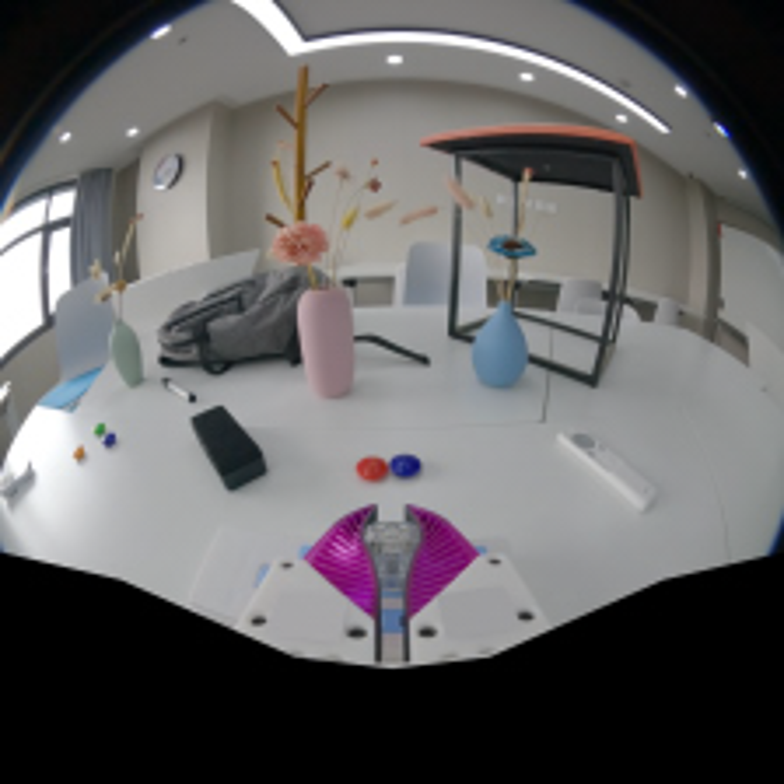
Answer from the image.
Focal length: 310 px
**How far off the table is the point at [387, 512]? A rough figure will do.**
Measured up from the table, the point at [387, 512] is at 0 mm.

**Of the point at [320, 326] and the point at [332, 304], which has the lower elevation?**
The one that's lower is the point at [320, 326].

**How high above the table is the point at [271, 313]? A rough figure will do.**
The point at [271, 313] is 97 mm above the table.

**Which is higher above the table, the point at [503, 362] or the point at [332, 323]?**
The one that's higher is the point at [332, 323].

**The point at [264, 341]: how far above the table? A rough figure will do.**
The point at [264, 341] is 49 mm above the table.

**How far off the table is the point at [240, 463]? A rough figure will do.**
The point at [240, 463] is 28 mm above the table.

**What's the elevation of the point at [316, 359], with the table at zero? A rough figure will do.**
Relative to the table, the height of the point at [316, 359] is 61 mm.

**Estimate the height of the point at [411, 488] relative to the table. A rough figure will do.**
The point at [411, 488] is 0 mm above the table.

